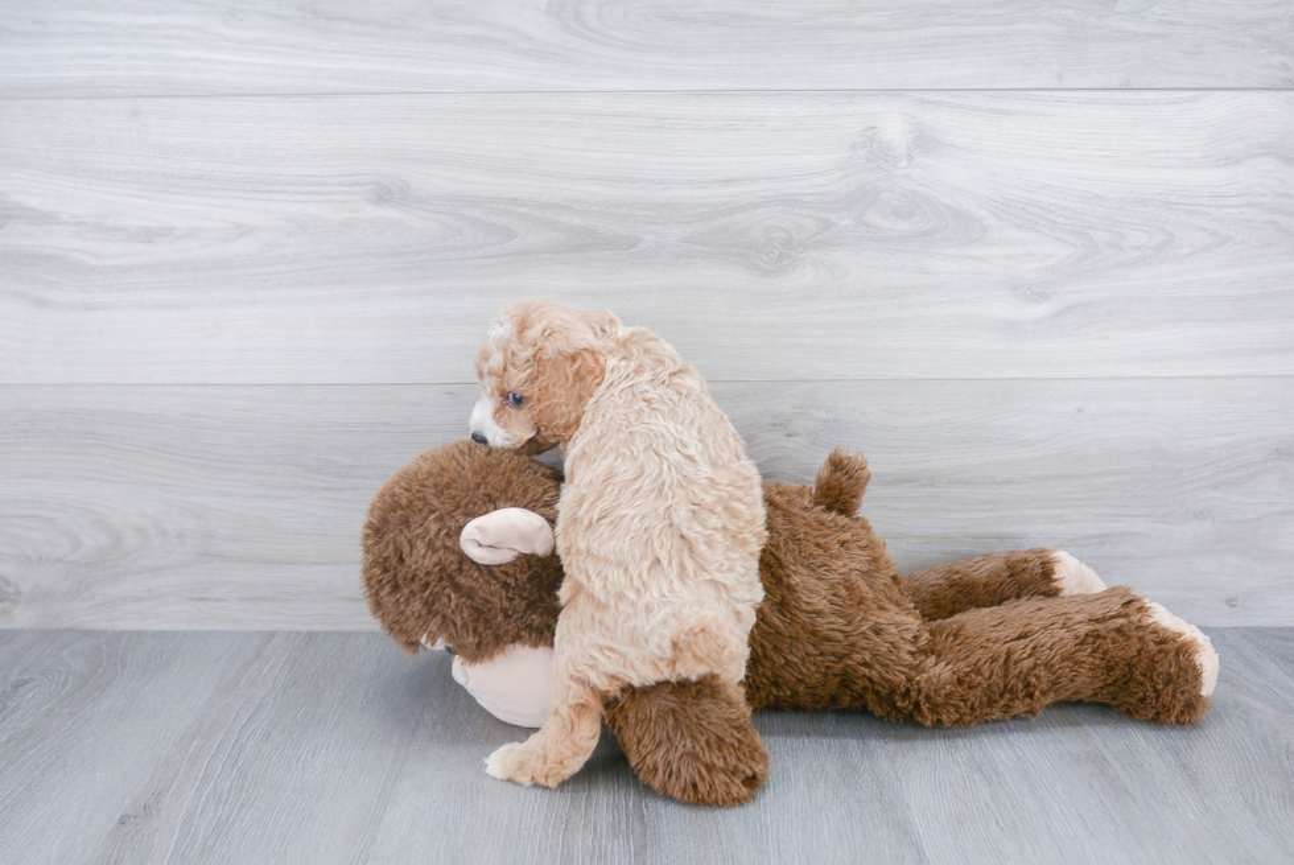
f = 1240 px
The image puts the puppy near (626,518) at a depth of 79.2 centimetres.
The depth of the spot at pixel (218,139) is 96.5 centimetres.
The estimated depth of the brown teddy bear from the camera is 86.9 centimetres.
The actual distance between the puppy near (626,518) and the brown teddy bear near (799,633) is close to 16.7 centimetres.
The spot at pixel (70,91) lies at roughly 96.5 centimetres from the camera.
